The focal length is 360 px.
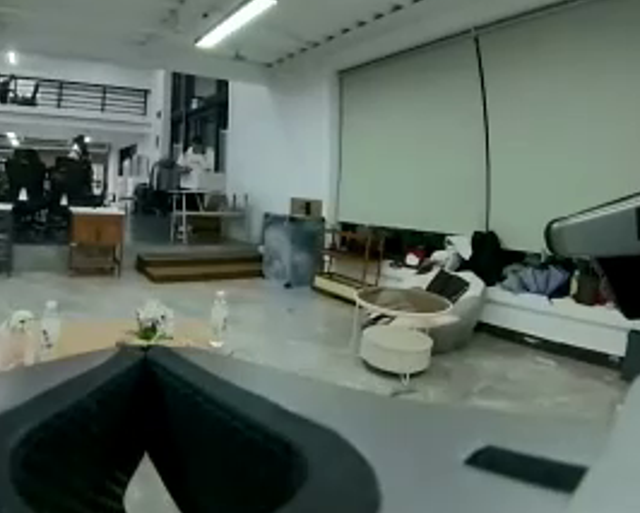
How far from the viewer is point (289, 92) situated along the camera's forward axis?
15.661 feet

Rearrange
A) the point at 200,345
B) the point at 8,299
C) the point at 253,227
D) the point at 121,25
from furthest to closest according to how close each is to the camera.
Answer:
1. the point at 253,227
2. the point at 121,25
3. the point at 8,299
4. the point at 200,345

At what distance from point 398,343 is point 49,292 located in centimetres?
289.6

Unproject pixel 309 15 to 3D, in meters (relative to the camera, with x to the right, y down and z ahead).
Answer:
(0.077, -2.435, 3.412)

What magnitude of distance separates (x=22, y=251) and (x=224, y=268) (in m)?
2.465

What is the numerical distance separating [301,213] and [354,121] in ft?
4.296

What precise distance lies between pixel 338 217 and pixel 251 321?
2.054 metres

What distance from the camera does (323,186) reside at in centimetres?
462.1

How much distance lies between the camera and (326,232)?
4.572 metres

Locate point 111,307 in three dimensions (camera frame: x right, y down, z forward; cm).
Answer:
(-170.2, 50.8, 279.8)

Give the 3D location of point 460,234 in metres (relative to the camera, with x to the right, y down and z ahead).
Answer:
(1.346, -0.172, 3.770)

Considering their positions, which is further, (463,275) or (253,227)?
(253,227)

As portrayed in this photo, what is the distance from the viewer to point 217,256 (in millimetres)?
4603

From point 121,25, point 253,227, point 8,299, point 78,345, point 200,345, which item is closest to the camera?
point 78,345

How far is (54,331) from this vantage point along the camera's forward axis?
980 millimetres

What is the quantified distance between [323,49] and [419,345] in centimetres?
353.6

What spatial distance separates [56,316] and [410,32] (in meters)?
3.950

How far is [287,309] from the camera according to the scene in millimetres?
3574

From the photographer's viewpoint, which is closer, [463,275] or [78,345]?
[78,345]

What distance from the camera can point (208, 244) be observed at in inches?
207.10

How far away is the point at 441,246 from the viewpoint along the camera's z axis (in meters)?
4.002

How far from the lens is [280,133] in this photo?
501.6 cm

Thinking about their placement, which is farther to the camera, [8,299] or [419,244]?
[419,244]
